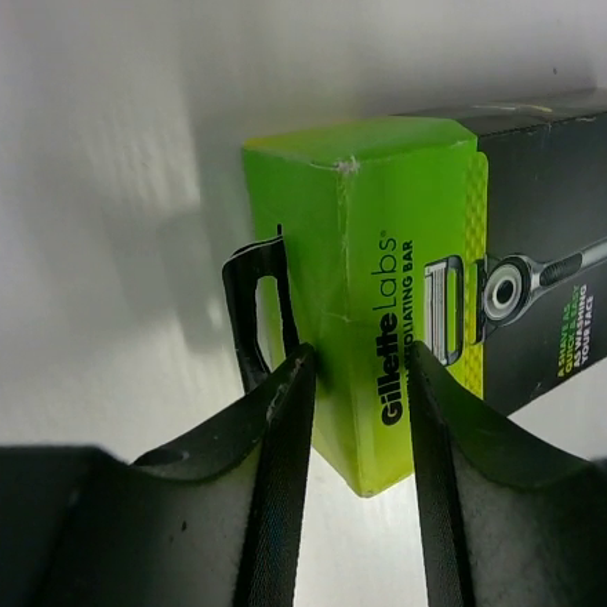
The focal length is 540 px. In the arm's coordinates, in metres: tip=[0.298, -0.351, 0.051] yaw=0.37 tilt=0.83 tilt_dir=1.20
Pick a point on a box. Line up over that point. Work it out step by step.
Box: pixel (518, 236)
Going straight down, the gripper lands at: (356, 353)
Error right in the picture ≈ 0.051 m
Error up in the picture ≈ 0.029 m
Picture right, in the arm's axes = (cos(yaw), sin(yaw)) = (cos(0.37), sin(0.37)) = (0.932, 0.362)
Picture up, in the arm's axes = (-sin(yaw), cos(yaw)) = (-0.362, 0.932)
Move = error right * picture right + error up * picture up = 0.051 * (0.932, 0.362) + 0.029 * (-0.362, 0.932) = (0.037, 0.045) m
New position = tip + move = (0.298, -0.351) + (0.037, 0.045) = (0.335, -0.306) m
Length of the move = sqrt(0.037^2 + 0.045^2) = 0.058 m
Lined up before moving (within 0.02 m)? 0.058 >= 0.02, so no
